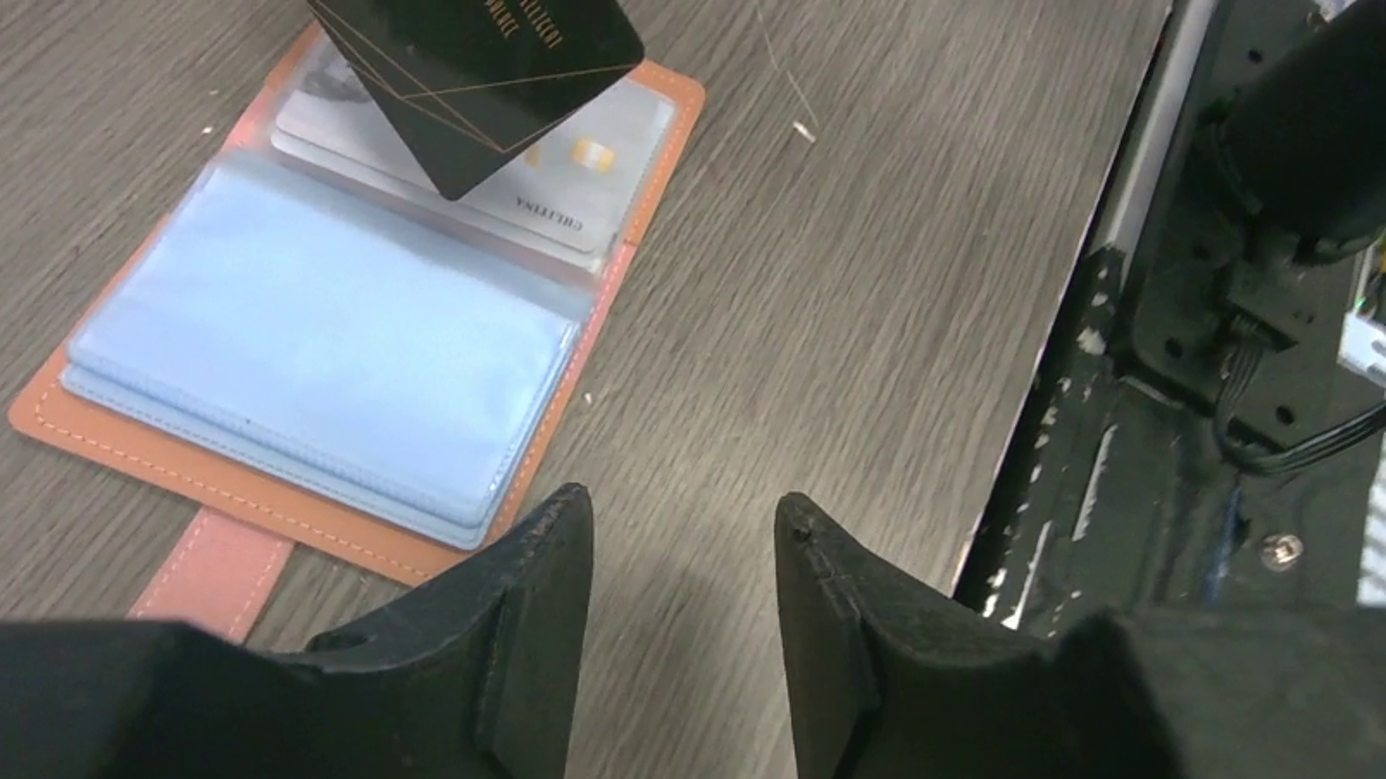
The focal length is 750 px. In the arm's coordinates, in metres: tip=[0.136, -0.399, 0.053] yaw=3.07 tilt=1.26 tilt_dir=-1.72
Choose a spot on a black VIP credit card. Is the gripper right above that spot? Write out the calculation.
Black VIP credit card: at (478, 69)
Spot straight below the gripper: (653, 543)
Gap right in the picture ≈ -0.047 m
Gap up in the picture ≈ 0.083 m
Picture right, in the arm's axes = (cos(yaw), sin(yaw)) = (cos(3.07), sin(3.07)) = (-0.997, 0.072)
Picture up, in the arm's axes = (-sin(yaw), cos(yaw)) = (-0.072, -0.997)
Move = gap right × picture right + gap up × picture up = -0.047 × (-0.997, 0.072) + 0.083 × (-0.072, -0.997) = (0.041, -0.086) m
Target = tip + move = (0.136, -0.399) + (0.041, -0.086) = (0.177, -0.485) m
Length of the move = √(0.041² + (-0.086)²) = 0.095 m
Lined up (within 0.02 m)? 0.095 ≥ 0.02, so no
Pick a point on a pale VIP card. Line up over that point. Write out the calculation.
Pale VIP card: at (559, 193)
Spot straight below the gripper: (653, 543)
Gap right in the picture ≈ -0.028 m
Gap up in the picture ≈ 0.088 m
Picture right, in the arm's axes = (cos(yaw), sin(yaw)) = (cos(3.07), sin(3.07)) = (-0.997, 0.072)
Picture up, in the arm's axes = (-sin(yaw), cos(yaw)) = (-0.072, -0.997)
Move = gap right × picture right + gap up × picture up = -0.028 × (-0.997, 0.072) + 0.088 × (-0.072, -0.997) = (0.022, -0.090) m
Target = tip + move = (0.136, -0.399) + (0.022, -0.090) = (0.158, -0.489) m
Length of the move = √(0.022² + (-0.090)²) = 0.093 m
Lined up before the move (within 0.02 m)? 0.093 ≥ 0.02, so no
